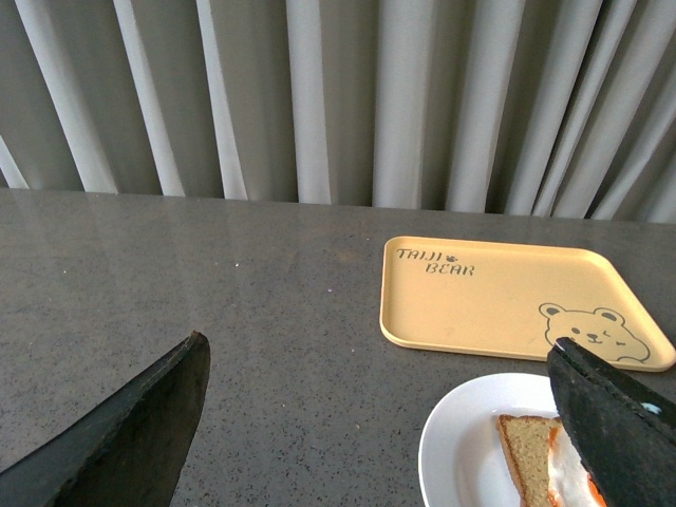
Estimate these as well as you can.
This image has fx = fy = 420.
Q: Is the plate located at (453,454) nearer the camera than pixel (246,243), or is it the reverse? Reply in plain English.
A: Looking at the plate located at (453,454) and pixel (246,243), the camera sits closer to the plate located at (453,454).
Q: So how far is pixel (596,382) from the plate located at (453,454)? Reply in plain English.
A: The 3D distance between pixel (596,382) and the plate located at (453,454) comes to 0.270 metres.
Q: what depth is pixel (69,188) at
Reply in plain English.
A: From the viewpoint of this photo, pixel (69,188) is 0.805 metres away.
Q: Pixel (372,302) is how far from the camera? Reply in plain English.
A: From the lens, pixel (372,302) is about 0.508 metres away.
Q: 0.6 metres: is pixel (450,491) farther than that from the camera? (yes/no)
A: no
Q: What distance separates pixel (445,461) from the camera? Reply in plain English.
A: The camera's distance to pixel (445,461) comes out to 0.311 metres.
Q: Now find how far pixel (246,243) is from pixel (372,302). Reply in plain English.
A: The 3D distance between pixel (372,302) and pixel (246,243) comes to 0.234 metres.
